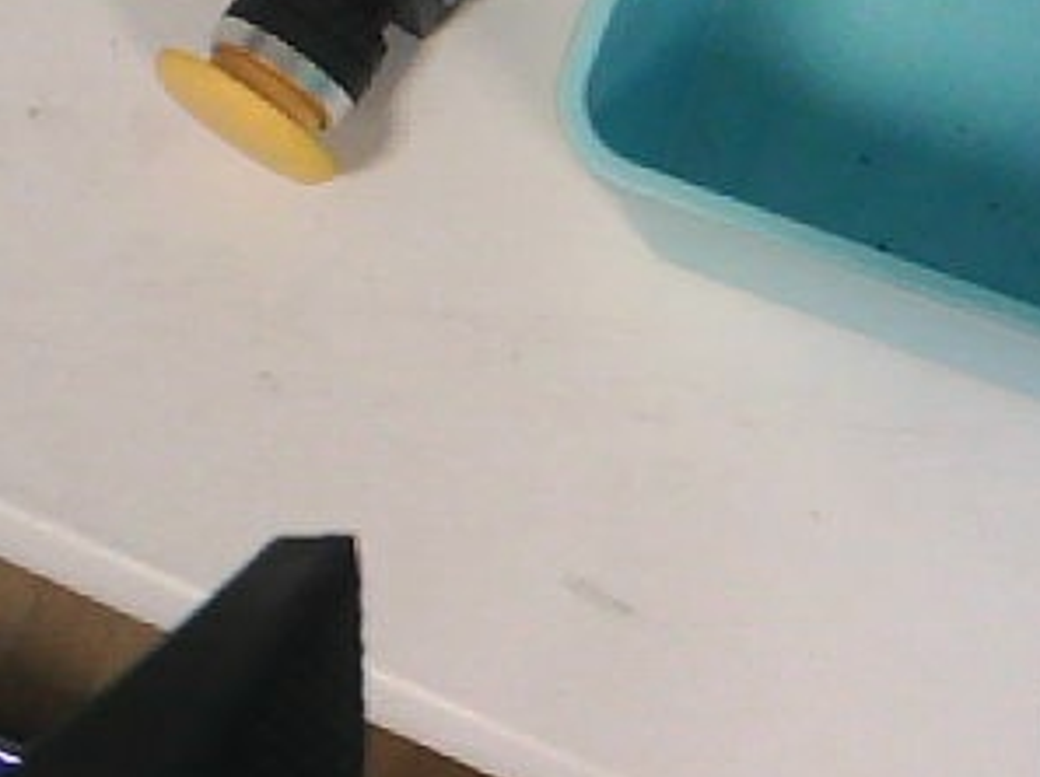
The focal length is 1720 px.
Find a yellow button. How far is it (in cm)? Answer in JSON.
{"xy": [239, 113], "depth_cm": 31.4}
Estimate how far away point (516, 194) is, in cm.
34.1
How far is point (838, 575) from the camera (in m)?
0.331
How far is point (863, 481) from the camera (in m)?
0.334
